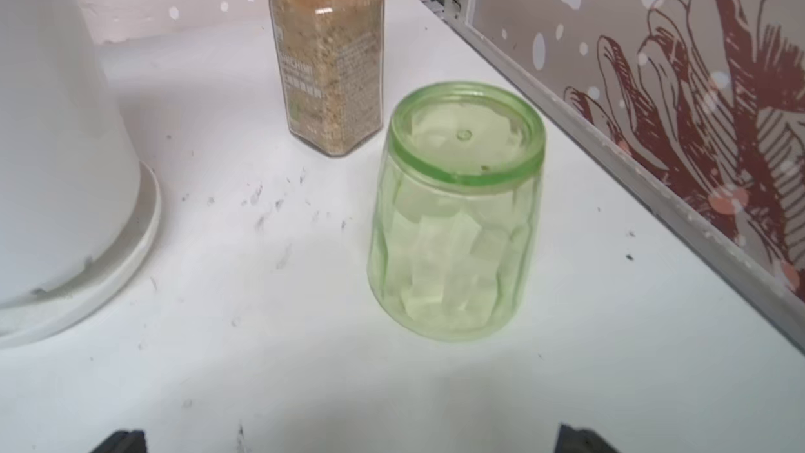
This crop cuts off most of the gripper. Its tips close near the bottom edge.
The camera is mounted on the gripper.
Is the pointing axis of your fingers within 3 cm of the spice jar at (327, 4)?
nope
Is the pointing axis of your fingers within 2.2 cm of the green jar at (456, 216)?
nope
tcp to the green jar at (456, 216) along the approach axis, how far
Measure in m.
0.067 m from the fingertips.
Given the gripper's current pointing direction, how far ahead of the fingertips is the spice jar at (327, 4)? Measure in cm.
Approximately 16.9 cm.
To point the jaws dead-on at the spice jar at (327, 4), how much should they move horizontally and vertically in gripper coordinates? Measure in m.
Go 0.012 m left and 0.074 m up.
